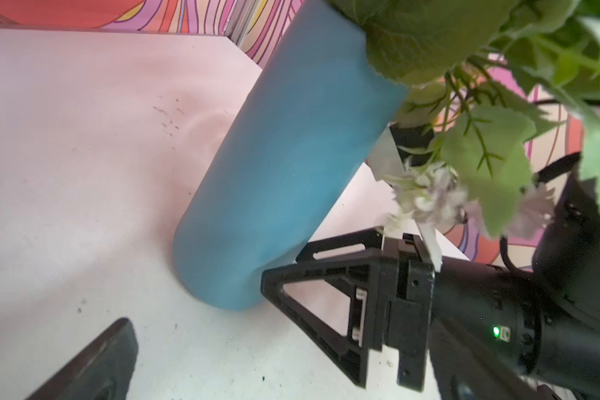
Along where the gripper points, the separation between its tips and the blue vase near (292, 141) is 0.10 m.
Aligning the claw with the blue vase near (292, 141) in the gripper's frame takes 0.01 m right and 0.02 m up.
